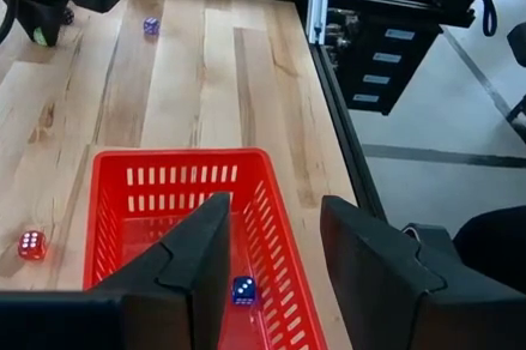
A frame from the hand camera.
1. Which side of the red die @ 34,237 is the inner side, facing the blue die @ 243,284, in the image, left or right?
Right
2. Is a rightward move in the image the correct choice for getting from the red die @ 34,237 to the blue die @ 243,284?
Yes
3. Was the camera aimed too far right to have the red slotted plastic basket @ 150,183 centred?
Yes
